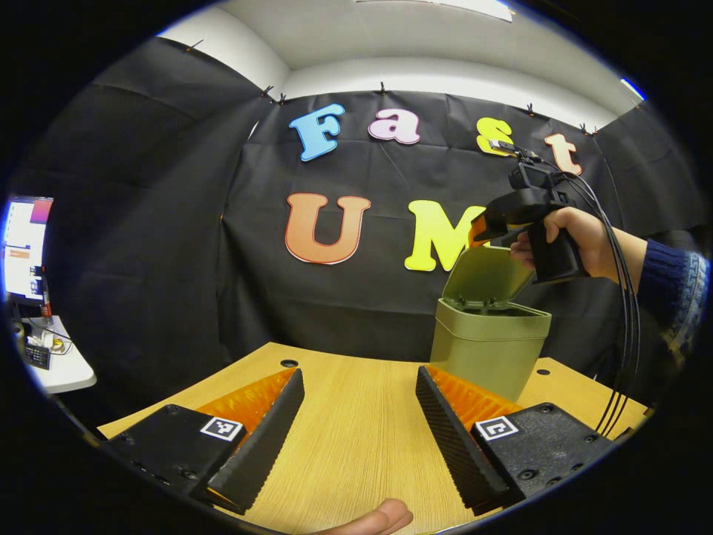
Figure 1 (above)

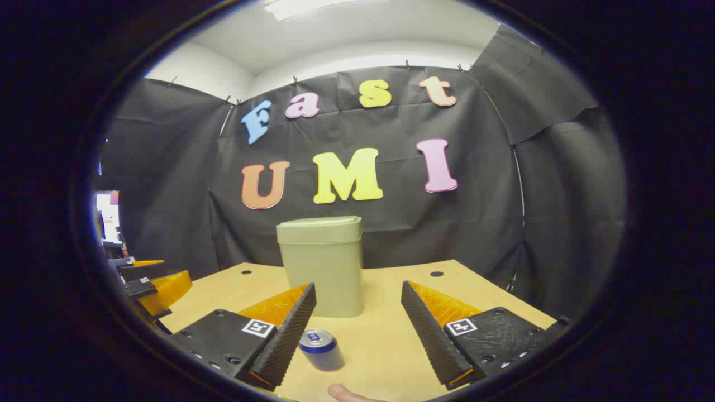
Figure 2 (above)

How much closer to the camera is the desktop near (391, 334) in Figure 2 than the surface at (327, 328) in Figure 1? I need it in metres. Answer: 0.471 metres
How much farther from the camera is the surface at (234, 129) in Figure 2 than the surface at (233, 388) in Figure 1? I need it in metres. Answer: 0.513 metres
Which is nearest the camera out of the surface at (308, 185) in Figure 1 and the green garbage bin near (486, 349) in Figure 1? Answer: the green garbage bin near (486, 349) in Figure 1
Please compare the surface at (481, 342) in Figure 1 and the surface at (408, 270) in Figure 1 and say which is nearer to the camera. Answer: the surface at (481, 342) in Figure 1
